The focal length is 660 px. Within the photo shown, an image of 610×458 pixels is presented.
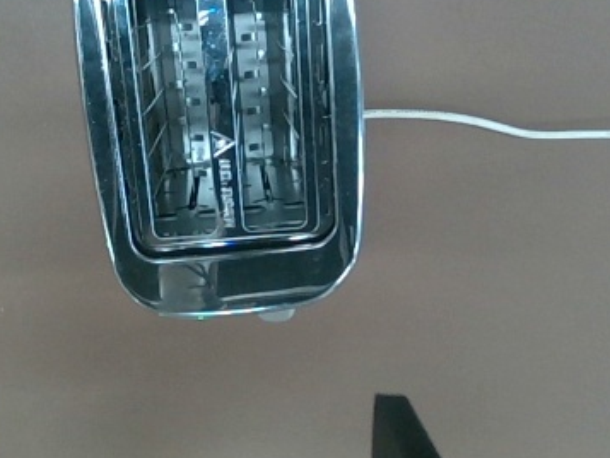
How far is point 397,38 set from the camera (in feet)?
1.754

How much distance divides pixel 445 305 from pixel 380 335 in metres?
0.064

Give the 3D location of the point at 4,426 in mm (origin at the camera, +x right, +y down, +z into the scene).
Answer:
(-282, 186, 609)

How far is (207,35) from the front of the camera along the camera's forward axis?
0.347 meters

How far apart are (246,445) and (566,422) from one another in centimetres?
30.5

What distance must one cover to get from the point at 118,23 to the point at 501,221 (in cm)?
38.9

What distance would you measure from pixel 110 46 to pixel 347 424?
0.443 metres

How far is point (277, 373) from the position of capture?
62.4 cm

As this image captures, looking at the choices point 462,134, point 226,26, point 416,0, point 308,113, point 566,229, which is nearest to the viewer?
point 226,26

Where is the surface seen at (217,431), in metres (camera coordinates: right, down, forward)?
(-0.084, 0.190, 0.637)

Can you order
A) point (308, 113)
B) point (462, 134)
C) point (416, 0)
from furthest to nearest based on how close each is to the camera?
point (462, 134) > point (416, 0) > point (308, 113)

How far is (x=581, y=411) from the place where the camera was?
67.4cm

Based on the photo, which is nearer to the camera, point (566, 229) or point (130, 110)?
point (130, 110)

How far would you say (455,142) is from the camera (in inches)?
22.43

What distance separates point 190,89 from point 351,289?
293 millimetres

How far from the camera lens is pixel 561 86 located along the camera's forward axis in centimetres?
56.5

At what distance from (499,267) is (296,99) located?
318mm

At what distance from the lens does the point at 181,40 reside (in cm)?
35.2

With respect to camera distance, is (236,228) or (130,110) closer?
(130,110)

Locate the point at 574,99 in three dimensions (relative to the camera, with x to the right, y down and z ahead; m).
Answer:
(0.223, -0.109, 0.570)

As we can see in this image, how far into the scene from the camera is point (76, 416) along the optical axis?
614 mm

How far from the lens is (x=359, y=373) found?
633mm

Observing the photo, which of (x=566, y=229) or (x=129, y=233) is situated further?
(x=566, y=229)
